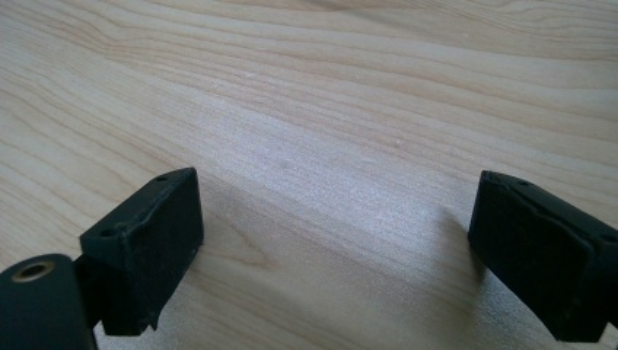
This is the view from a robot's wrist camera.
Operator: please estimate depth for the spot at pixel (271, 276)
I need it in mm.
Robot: Approx. 95 mm.
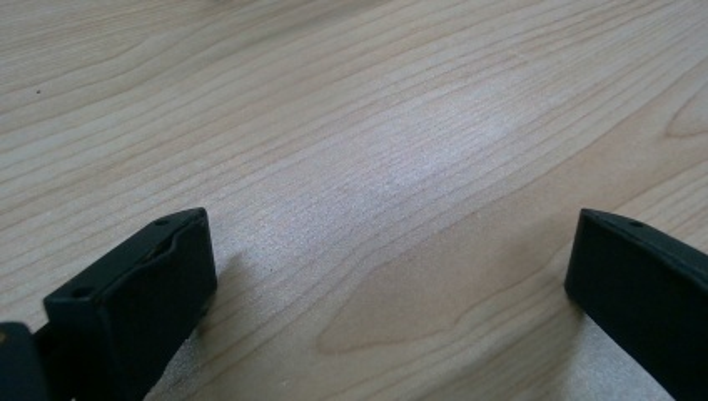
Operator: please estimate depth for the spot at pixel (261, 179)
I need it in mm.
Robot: Approx. 112 mm.
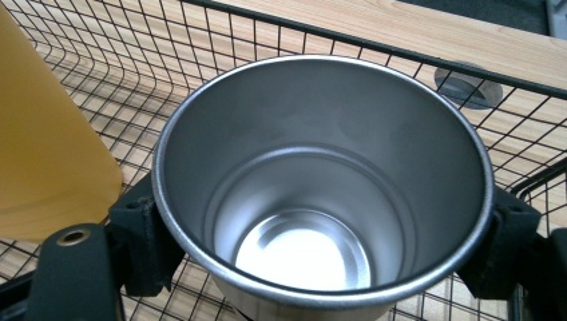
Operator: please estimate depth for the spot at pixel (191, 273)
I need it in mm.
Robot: Approx. 146 mm.
